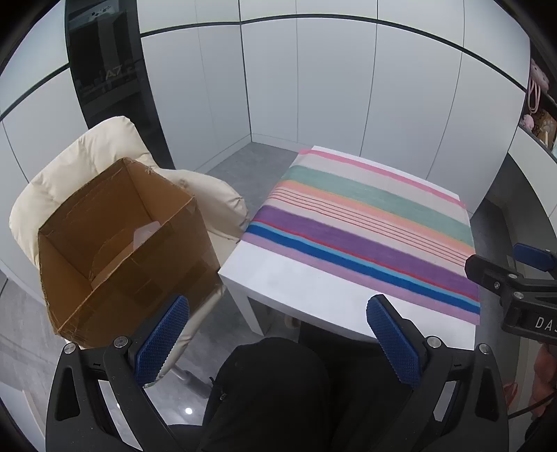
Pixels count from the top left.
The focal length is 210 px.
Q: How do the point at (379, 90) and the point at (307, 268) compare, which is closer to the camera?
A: the point at (307, 268)
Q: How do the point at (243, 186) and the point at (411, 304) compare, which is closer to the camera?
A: the point at (411, 304)
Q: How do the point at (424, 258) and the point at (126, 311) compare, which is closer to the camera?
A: the point at (126, 311)
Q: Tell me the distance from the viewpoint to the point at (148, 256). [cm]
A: 22.8 cm
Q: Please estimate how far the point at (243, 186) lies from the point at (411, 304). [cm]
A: 114.7 cm
